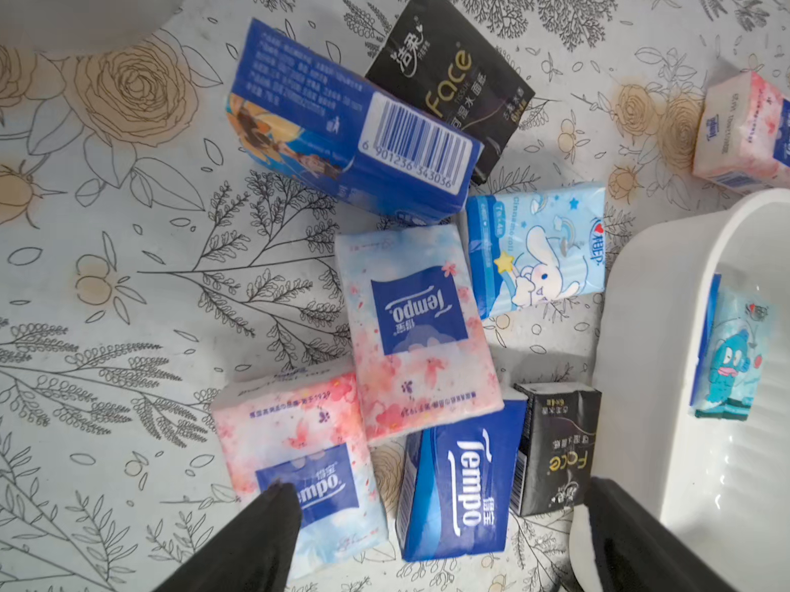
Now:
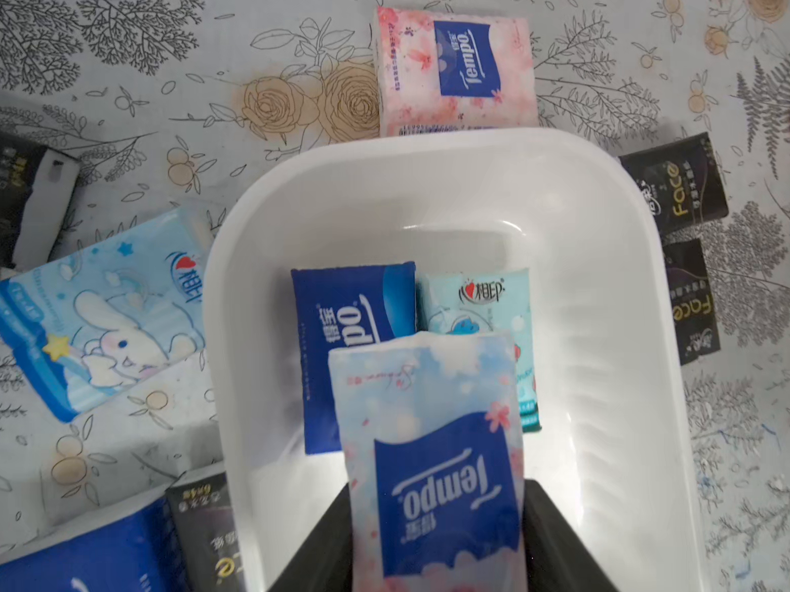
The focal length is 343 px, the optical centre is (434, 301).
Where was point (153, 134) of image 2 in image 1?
[557, 101]
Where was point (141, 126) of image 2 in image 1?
[552, 92]
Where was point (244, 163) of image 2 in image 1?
[605, 150]
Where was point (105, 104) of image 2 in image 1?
[535, 63]
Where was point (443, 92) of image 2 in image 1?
[774, 155]
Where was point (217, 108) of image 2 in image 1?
[601, 97]
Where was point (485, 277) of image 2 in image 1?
[759, 302]
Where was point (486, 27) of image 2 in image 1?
out of view
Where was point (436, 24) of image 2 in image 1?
[783, 101]
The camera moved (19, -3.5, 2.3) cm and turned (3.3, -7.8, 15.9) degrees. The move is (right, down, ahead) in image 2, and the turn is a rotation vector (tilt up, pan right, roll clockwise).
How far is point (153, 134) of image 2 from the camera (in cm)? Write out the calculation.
In image 1: (557, 101)
Lens distortion: small, but non-square pixels can throw off triangulation
Depth by eye ≈ 15.5 cm
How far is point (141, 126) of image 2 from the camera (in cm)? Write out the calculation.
In image 1: (552, 92)
Lens distortion: small, but non-square pixels can throw off triangulation
Depth by eye ≈ 15.4 cm
